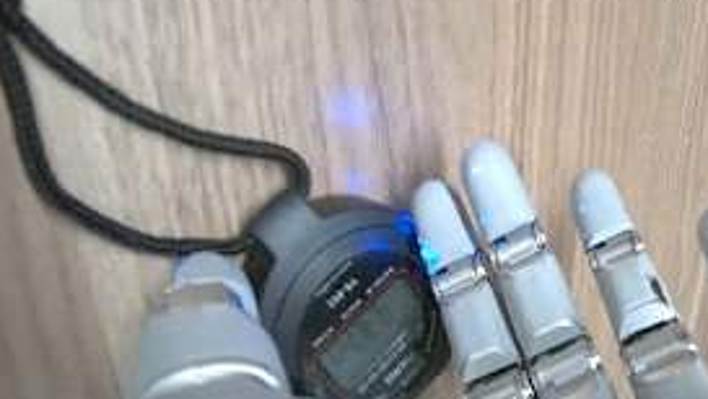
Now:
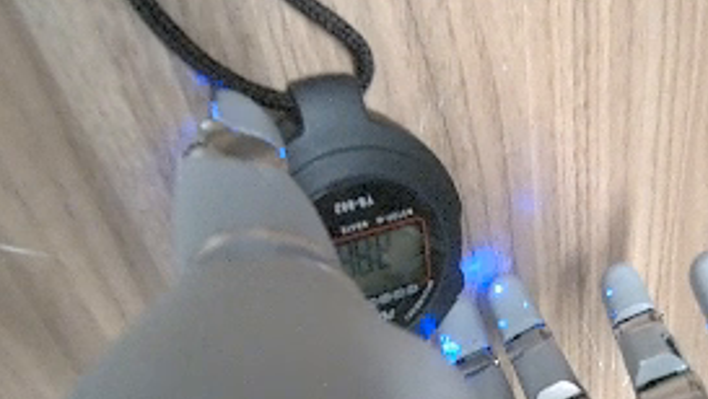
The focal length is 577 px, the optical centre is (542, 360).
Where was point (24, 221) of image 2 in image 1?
out of view
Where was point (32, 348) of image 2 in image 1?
out of view
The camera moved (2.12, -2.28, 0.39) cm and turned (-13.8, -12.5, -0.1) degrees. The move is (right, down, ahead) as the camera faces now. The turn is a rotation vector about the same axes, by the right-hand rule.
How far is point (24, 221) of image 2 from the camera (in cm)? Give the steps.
Same point in image 1: out of view, so can't triangulate
Depth by eye ~ 11.5 cm
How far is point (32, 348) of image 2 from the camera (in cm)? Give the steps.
Same point in image 1: out of view, so can't triangulate
Depth by eye ~ 12.7 cm
